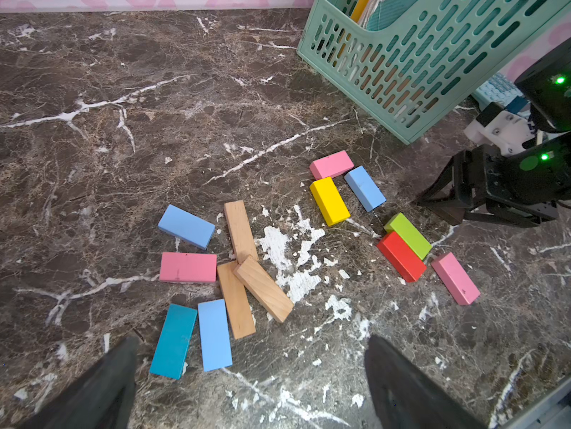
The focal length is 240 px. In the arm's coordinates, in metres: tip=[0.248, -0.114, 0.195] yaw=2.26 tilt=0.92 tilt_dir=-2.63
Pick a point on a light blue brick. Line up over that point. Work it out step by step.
Light blue brick: pixel (214, 334)
Spot straight below the gripper: (217, 338)
Gap right in the picture ≈ -0.003 m
Gap up in the picture ≈ 0.005 m
Picture right, in the arm's axes = (cos(yaw), sin(yaw)) = (cos(2.26), sin(2.26)) = (-0.636, 0.772)
Picture up, in the arm's axes = (-sin(yaw), cos(yaw)) = (-0.772, -0.636)
Move = gap right × picture right + gap up × picture up = -0.003 × (-0.636, 0.772) + 0.005 × (-0.772, -0.636) = (-0.002, -0.005) m
Goal = tip + move = (0.248, -0.114) + (-0.002, -0.005) = (0.246, -0.119) m
Length of the move = √((-0.002)² + (-0.005)²) = 0.005 m
Lined up before moving (within 0.02 m)? 0.005 < 0.02, so yes
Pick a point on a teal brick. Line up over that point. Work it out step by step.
Teal brick: pixel (173, 339)
Spot straight below the gripper: (217, 338)
Gap right in the picture ≈ -0.043 m
Gap up in the picture ≈ 0.000 m
Picture right, in the arm's axes = (cos(yaw), sin(yaw)) = (cos(2.26), sin(2.26)) = (-0.636, 0.772)
Picture up, in the arm's axes = (-sin(yaw), cos(yaw)) = (-0.772, -0.636)
Move = gap right × picture right + gap up × picture up = -0.043 × (-0.636, 0.772) + 0.000 × (-0.772, -0.636) = (0.027, -0.033) m
Goal = tip + move = (0.248, -0.114) + (0.027, -0.033) = (0.275, -0.147) m
Length of the move = √(0.027² + (-0.033)²) = 0.043 m
Lined up before moving (within 0.02 m)? 0.043 ≥ 0.02, so no
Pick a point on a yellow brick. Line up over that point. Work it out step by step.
Yellow brick: pixel (329, 200)
Spot straight below the gripper: (217, 338)
Gap right in the picture ≈ 0.143 m
Gap up in the picture ≈ 0.157 m
Picture right, in the arm's axes = (cos(yaw), sin(yaw)) = (cos(2.26), sin(2.26)) = (-0.636, 0.772)
Picture up, in the arm's axes = (-sin(yaw), cos(yaw)) = (-0.772, -0.636)
Move = gap right × picture right + gap up × picture up = 0.143 × (-0.636, 0.772) + 0.157 × (-0.772, -0.636) = (-0.212, 0.011) m
Goal = tip + move = (0.248, -0.114) + (-0.212, 0.011) = (0.036, -0.103) m
Length of the move = √((-0.212)² + 0.011²) = 0.212 m
Lined up before moving (within 0.02 m)? 0.212 ≥ 0.02, so no
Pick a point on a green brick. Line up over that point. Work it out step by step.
Green brick: pixel (407, 236)
Spot straight below the gripper: (217, 338)
Gap right in the picture ≈ 0.255 m
Gap up in the picture ≈ 0.116 m
Picture right, in the arm's axes = (cos(yaw), sin(yaw)) = (cos(2.26), sin(2.26)) = (-0.636, 0.772)
Picture up, in the arm's axes = (-sin(yaw), cos(yaw)) = (-0.772, -0.636)
Move = gap right × picture right + gap up × picture up = 0.255 × (-0.636, 0.772) + 0.116 × (-0.772, -0.636) = (-0.252, 0.123) m
Goal = tip + move = (0.248, -0.114) + (-0.252, 0.123) = (-0.004, 0.009) m
Length of the move = √((-0.252)² + 0.123²) = 0.280 m
Lined up before moving (within 0.02 m)? 0.280 ≥ 0.02, so no
